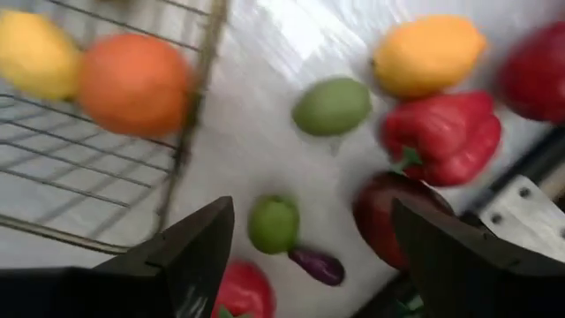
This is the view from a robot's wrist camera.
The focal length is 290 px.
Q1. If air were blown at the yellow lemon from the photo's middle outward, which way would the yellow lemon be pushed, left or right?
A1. Right.

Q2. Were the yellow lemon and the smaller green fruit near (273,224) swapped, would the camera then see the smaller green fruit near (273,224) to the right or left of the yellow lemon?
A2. Right.

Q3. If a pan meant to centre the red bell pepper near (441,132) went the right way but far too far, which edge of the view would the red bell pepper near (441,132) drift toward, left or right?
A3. Left.

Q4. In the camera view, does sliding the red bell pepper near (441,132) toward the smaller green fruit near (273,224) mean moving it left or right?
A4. Left.

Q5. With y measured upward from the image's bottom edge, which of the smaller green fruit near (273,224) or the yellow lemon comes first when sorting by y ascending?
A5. The smaller green fruit.

